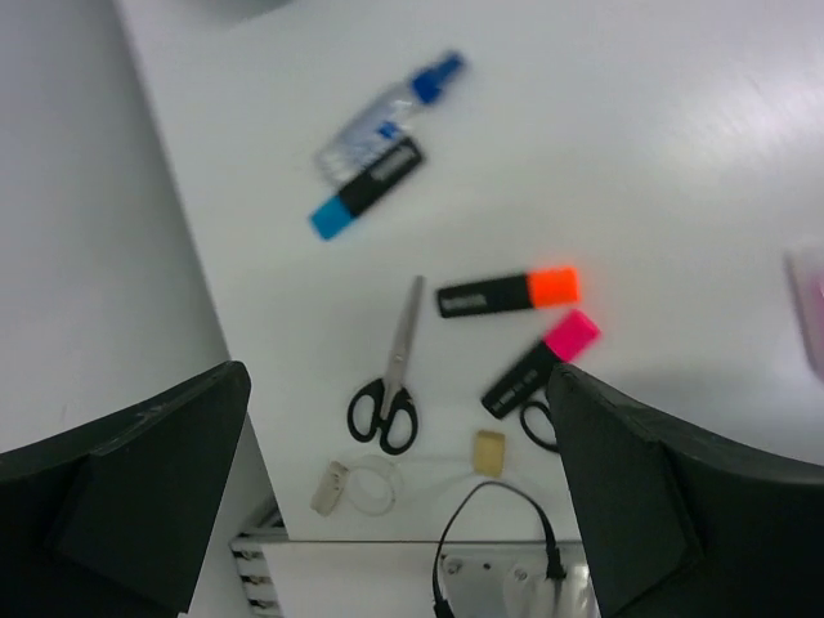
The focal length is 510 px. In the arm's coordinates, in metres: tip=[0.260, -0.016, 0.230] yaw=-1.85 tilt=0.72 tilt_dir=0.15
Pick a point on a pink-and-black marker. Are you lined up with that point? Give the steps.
Pink-and-black marker: pixel (576, 331)
Spot straight below the gripper: (523, 263)
Gap right in the image ≈ 0.041 m
Gap up in the image ≈ -0.044 m
Image right, in the arm's axes = (cos(yaw), sin(yaw)) = (cos(-1.85), sin(-1.85)) = (-0.276, -0.961)
Image up, in the arm's axes = (-sin(yaw), cos(yaw)) = (0.961, -0.276)
Move = gap right * image right + gap up * image up = 0.041 * (-0.276, -0.961) + (-0.044) * (0.961, -0.276) = (-0.054, -0.027) m
New position = tip + move = (0.260, -0.016) + (-0.054, -0.027) = (0.206, -0.043) m
Length of the move = sqrt((-0.054)^2 + (-0.027)^2) = 0.060 m
Lined up (within 0.02 m)? 0.060 >= 0.02, so no
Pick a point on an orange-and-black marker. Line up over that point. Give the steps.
Orange-and-black marker: pixel (538, 289)
Spot straight below the gripper: (523, 263)
Gap right in the image ≈ 0.014 m
Gap up in the image ≈ -0.015 m
Image right, in the arm's axes = (cos(yaw), sin(yaw)) = (cos(-1.85), sin(-1.85)) = (-0.276, -0.961)
Image up, in the arm's axes = (-sin(yaw), cos(yaw)) = (0.961, -0.276)
Move = gap right * image right + gap up * image up = 0.014 * (-0.276, -0.961) + (-0.015) * (0.961, -0.276) = (-0.018, -0.009) m
New position = tip + move = (0.260, -0.016) + (-0.018, -0.009) = (0.242, -0.025) m
Length of the move = sqrt((-0.018)^2 + (-0.009)^2) = 0.02012 m
Lined up before the move (within 0.02 m)? 0.02012 >= 0.02, so no
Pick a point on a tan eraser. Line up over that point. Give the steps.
Tan eraser: pixel (491, 443)
Spot straight below the gripper: (523, 263)
Gap right in the image ≈ -0.018 m
Gap up in the image ≈ -0.141 m
Image right, in the arm's axes = (cos(yaw), sin(yaw)) = (cos(-1.85), sin(-1.85)) = (-0.276, -0.961)
Image up, in the arm's axes = (-sin(yaw), cos(yaw)) = (0.961, -0.276)
Move = gap right * image right + gap up * image up = -0.018 * (-0.276, -0.961) + (-0.141) * (0.961, -0.276) = (-0.131, 0.056) m
New position = tip + move = (0.260, -0.016) + (-0.131, 0.056) = (0.129, 0.040) m
Length of the move = sqrt((-0.131)^2 + 0.056^2) = 0.142 m
Lined up before the move (within 0.02 m)? 0.142 >= 0.02, so no
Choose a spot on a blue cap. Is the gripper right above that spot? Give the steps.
Blue cap: pixel (430, 80)
Spot straight below the gripper: (523, 263)
Gap right in the image ≈ -0.064 m
Gap up in the image ≈ 0.125 m
Image right, in the arm's axes = (cos(yaw), sin(yaw)) = (cos(-1.85), sin(-1.85)) = (-0.276, -0.961)
Image up, in the arm's axes = (-sin(yaw), cos(yaw)) = (0.961, -0.276)
Move = gap right * image right + gap up * image up = -0.064 * (-0.276, -0.961) + 0.125 * (0.961, -0.276) = (0.138, 0.027) m
New position = tip + move = (0.260, -0.016) + (0.138, 0.027) = (0.398, 0.011) m
Length of the move = sqrt(0.138^2 + 0.027^2) = 0.141 m
Lined up (within 0.02 m)? 0.141 >= 0.02, so no
